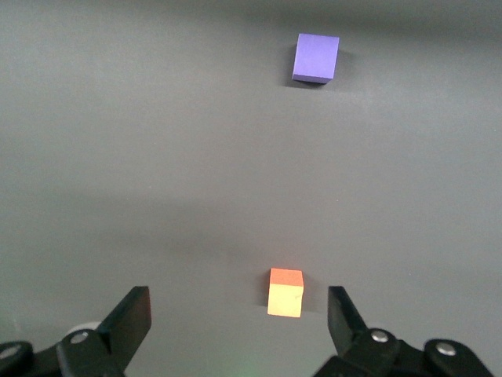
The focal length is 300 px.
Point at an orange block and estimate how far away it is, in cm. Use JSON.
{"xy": [286, 282], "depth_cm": 55.0}
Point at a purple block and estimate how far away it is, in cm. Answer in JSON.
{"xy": [316, 50], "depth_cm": 45.6}
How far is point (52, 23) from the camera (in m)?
0.54
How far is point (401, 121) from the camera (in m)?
0.52
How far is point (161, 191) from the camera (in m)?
0.58
